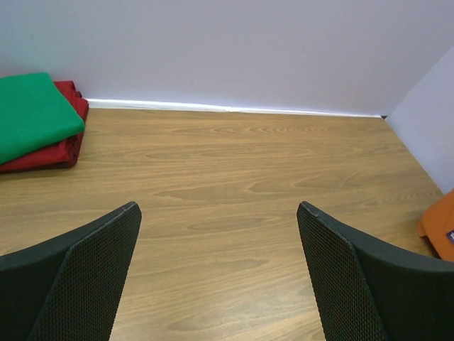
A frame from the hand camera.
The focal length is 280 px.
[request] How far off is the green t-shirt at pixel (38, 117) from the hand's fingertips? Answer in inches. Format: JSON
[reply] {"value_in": 17.7}
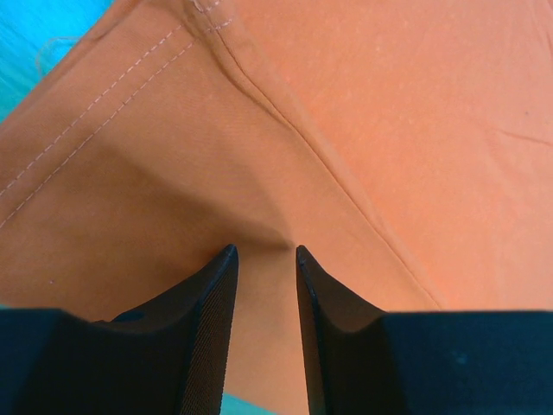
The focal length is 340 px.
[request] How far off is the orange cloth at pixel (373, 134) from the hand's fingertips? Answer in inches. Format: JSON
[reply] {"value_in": 3.3}
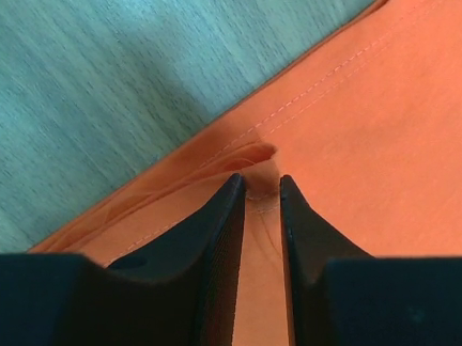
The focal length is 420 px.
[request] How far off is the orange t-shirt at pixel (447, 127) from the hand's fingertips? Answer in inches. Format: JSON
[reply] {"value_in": 4.2}
